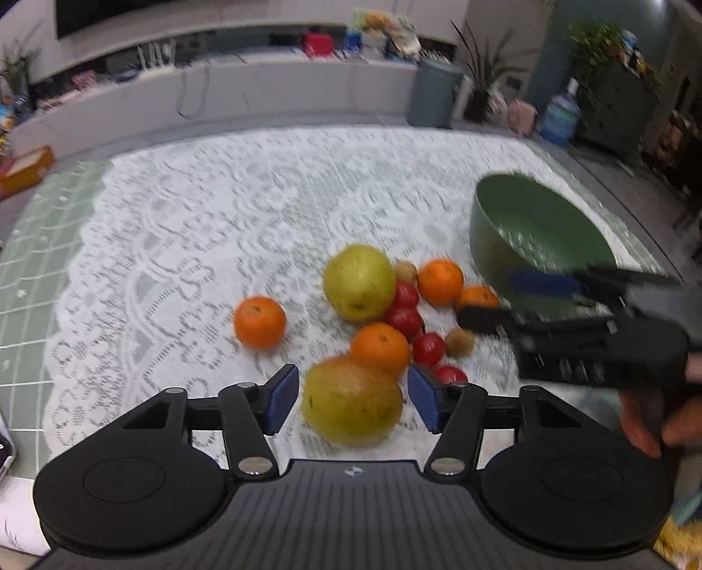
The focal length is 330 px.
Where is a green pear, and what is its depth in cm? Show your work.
Location: (358, 283)
Opposite edges: (336, 253), (384, 312)
Size in the image = √((384 - 336)² + (312 - 253)²) = 76 px
Real size ≈ 6.2 cm
Distance from the camera = focal length × real size / size in the image = 330 × 6.2 / 76 = 26.9 cm
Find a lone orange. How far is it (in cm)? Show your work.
Location: (259, 322)
Opposite edges: (260, 295), (260, 351)
Size in the image = 351 - 295 = 56 px
Real size ≈ 4.5 cm
Distance from the camera = focal length × real size / size in the image = 330 × 4.5 / 56 = 26.5 cm
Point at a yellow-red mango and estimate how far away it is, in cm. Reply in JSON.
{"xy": [352, 401], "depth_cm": 19.1}
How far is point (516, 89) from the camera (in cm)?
194.9
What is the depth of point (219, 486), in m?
0.051
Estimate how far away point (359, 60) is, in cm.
142.1
